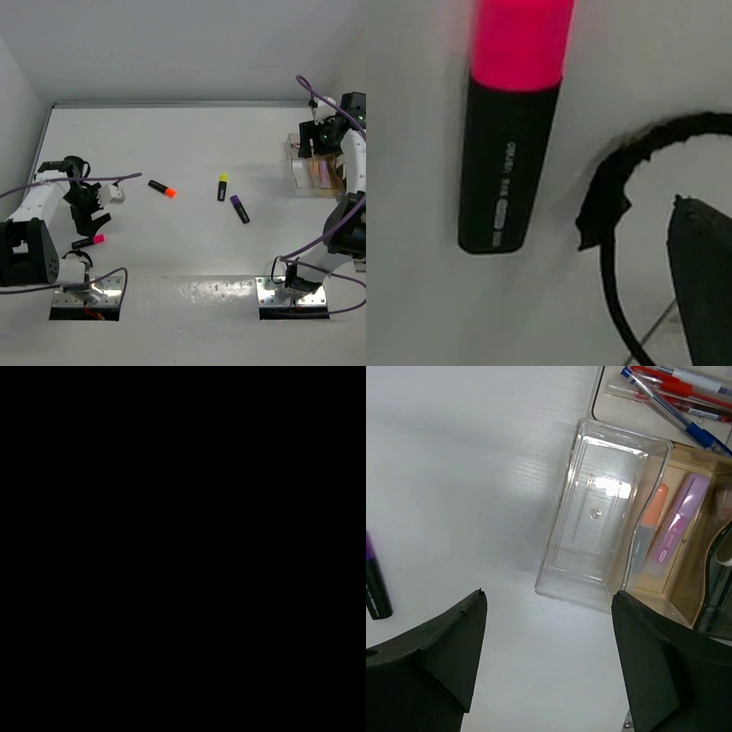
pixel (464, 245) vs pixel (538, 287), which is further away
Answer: The farther one is pixel (538, 287).
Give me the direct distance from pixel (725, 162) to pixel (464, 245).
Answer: 9.7 cm
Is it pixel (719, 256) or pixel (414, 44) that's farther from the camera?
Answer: I'd go with pixel (414, 44).
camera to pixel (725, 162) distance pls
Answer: Close to 26.3 cm.
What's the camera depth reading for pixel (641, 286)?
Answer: I'd estimate 29.8 cm.
